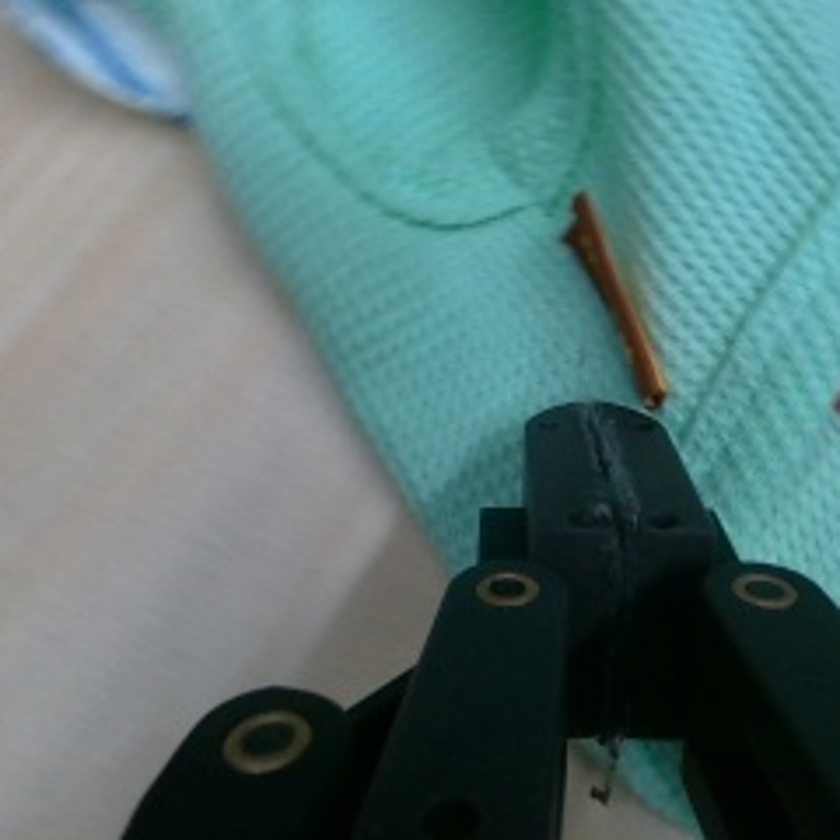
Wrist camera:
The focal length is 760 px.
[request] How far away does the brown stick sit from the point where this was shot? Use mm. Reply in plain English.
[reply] It's 123 mm away.
